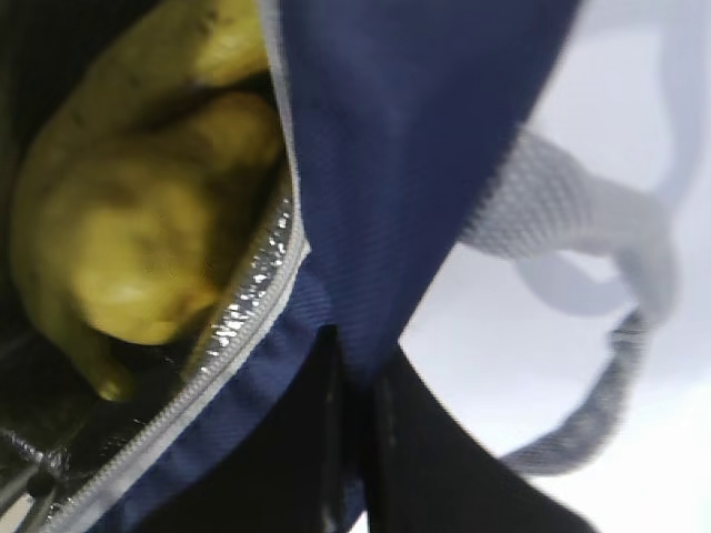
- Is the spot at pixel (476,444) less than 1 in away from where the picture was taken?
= no
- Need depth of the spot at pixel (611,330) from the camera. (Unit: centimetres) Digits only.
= 22.9
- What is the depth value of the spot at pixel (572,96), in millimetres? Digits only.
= 225
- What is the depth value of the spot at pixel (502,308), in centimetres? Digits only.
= 24.3
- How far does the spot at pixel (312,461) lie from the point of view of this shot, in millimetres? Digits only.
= 70
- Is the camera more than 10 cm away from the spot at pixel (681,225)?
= yes
